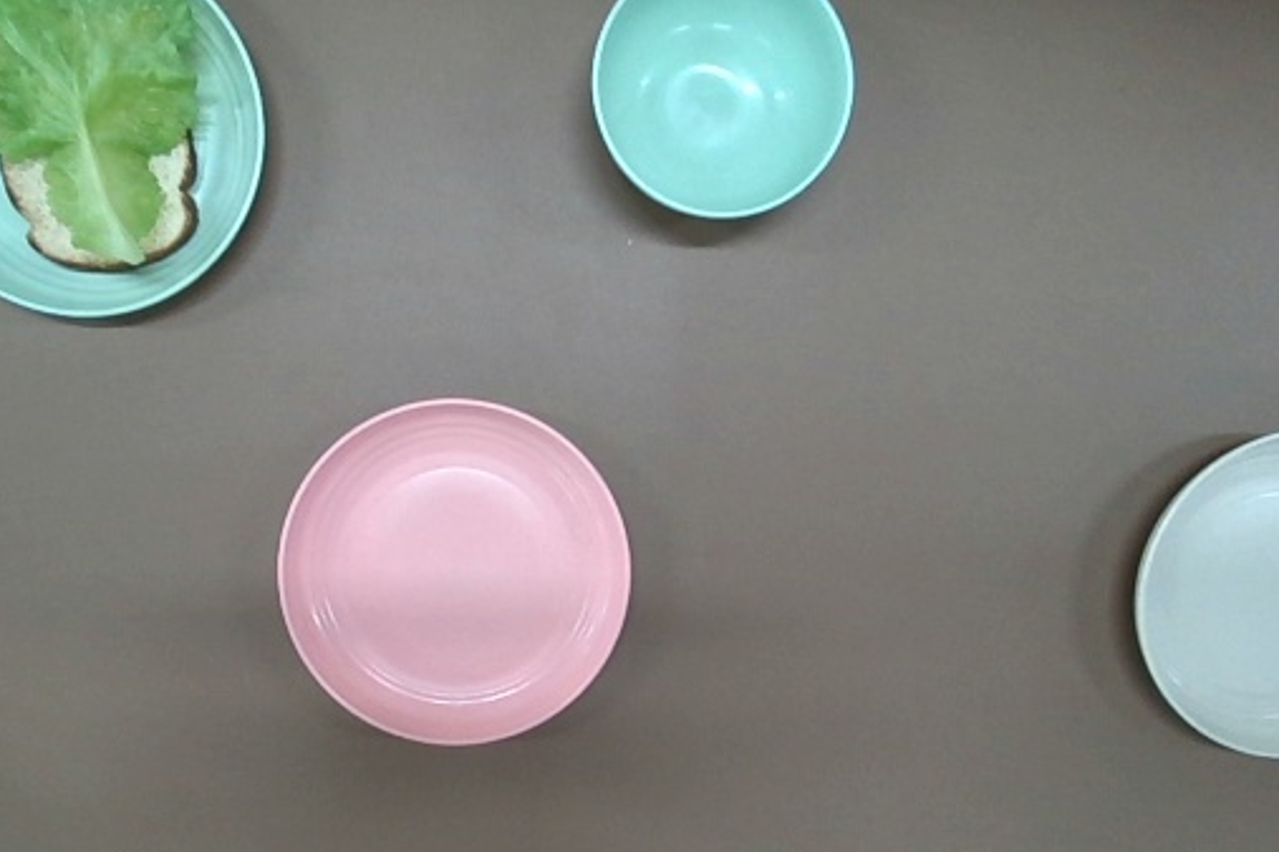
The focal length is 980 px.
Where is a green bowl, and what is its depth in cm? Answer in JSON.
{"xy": [722, 74], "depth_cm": 53.3}
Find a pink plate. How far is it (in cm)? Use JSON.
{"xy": [452, 560], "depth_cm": 57.3}
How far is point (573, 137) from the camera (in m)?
0.55
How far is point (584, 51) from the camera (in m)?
0.54
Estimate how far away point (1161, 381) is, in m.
0.57
